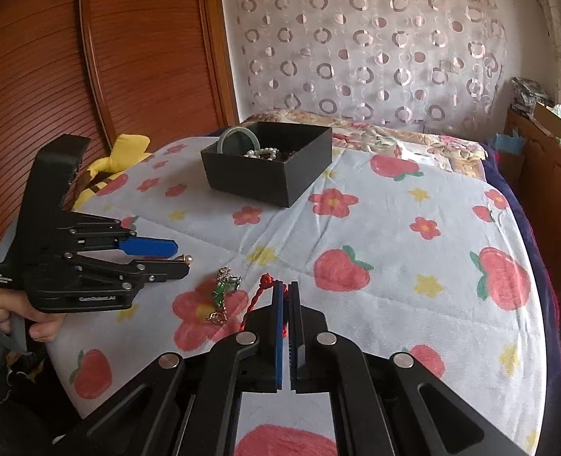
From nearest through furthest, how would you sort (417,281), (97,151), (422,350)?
(422,350), (417,281), (97,151)

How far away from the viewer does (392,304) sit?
0.557ft

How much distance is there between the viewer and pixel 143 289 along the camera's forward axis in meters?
0.204

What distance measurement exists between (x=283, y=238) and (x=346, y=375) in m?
0.182

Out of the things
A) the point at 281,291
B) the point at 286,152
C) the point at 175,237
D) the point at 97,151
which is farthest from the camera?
the point at 97,151

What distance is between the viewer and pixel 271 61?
71.95 inches

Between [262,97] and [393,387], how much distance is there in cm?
242.3

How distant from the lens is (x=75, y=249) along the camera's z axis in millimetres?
153

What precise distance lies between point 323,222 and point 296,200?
47 mm

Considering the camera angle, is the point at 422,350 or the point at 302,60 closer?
the point at 422,350

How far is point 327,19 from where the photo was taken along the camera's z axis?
1397mm

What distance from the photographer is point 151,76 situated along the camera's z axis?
821mm

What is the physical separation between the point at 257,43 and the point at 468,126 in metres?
1.942

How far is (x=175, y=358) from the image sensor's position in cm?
6.7

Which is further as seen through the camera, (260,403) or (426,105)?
(426,105)

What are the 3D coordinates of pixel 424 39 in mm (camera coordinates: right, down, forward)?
(1068, -1423, 1187)

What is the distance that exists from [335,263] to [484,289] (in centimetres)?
14.6

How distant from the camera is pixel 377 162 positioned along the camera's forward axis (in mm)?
345

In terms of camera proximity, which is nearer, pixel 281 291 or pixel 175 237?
pixel 281 291

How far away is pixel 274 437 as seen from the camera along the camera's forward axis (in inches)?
4.22

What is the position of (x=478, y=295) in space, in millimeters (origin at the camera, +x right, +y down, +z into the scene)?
(172, 59, 156)

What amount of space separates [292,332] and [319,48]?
2.157 metres

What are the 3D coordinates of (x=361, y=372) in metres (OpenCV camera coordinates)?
(0.024, 0.043, 0.061)
